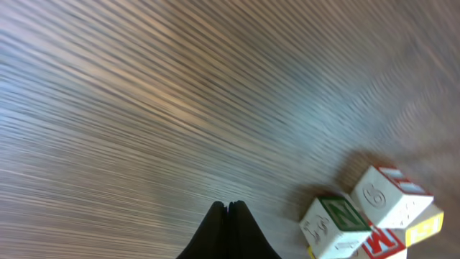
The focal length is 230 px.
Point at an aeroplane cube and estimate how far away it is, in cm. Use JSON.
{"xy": [393, 200], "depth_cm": 14.7}
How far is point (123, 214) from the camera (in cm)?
13.7
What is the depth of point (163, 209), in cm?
14.2
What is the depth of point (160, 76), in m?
0.100
